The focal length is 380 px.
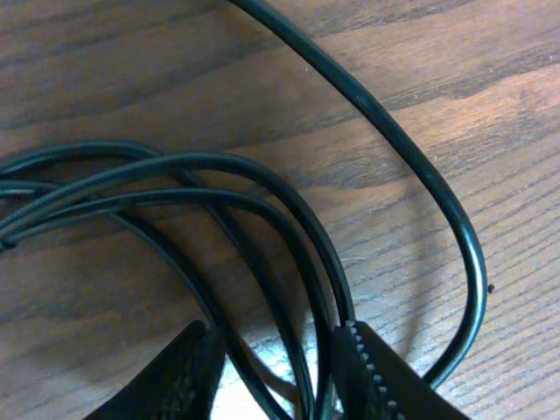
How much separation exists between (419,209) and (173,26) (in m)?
0.09

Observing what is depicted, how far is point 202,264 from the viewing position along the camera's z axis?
0.11 metres

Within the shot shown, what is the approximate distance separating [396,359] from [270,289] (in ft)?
0.14

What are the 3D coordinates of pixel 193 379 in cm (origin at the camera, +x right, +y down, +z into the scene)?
(-1.5, 3.0, 6.6)

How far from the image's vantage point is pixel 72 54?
9.7cm

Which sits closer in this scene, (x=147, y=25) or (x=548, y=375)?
(x=147, y=25)

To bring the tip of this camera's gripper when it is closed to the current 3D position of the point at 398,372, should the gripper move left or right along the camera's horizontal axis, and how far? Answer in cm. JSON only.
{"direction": "right", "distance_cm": 2.2}

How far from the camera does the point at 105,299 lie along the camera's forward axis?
10.2 cm

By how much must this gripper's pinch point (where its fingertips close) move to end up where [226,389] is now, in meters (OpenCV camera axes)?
(-0.014, 0.018, 0.014)

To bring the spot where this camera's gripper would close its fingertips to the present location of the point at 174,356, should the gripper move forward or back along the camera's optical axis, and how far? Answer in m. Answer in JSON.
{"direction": "back", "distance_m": 0.023}

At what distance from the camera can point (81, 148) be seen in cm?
9.7

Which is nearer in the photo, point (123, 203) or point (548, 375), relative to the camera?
point (123, 203)

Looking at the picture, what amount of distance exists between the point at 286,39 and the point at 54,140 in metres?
0.07

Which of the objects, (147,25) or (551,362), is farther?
(551,362)

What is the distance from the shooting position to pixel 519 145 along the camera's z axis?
11.8 cm

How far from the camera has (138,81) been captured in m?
0.10

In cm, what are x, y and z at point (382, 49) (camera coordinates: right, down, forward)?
(3.0, -4.6, 11.0)

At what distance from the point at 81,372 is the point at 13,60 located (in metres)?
0.08

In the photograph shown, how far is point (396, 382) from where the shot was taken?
0.210 feet

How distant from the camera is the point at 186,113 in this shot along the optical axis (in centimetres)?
10.2

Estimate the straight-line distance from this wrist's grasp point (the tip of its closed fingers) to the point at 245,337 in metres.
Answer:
0.02

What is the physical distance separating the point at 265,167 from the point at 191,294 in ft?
0.13

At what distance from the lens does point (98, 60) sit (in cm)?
9.8

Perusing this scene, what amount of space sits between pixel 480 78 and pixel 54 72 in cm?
12.0

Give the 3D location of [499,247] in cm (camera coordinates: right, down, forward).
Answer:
(7.0, 1.2, 12.0)
